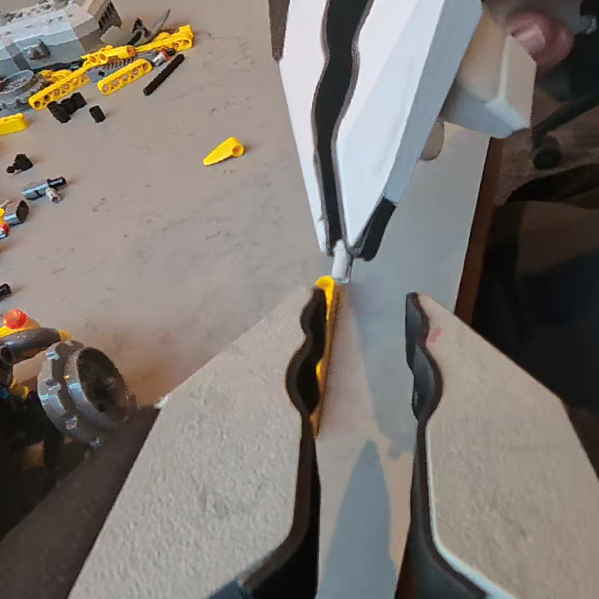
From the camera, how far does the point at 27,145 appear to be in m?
0.424

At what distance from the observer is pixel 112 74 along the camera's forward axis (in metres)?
0.436

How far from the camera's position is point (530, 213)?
12.73 inches

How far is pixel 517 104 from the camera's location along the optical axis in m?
0.163

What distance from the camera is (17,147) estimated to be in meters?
0.426

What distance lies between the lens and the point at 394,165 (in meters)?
0.137

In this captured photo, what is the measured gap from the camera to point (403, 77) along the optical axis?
0.134 meters

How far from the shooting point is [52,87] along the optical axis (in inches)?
17.94
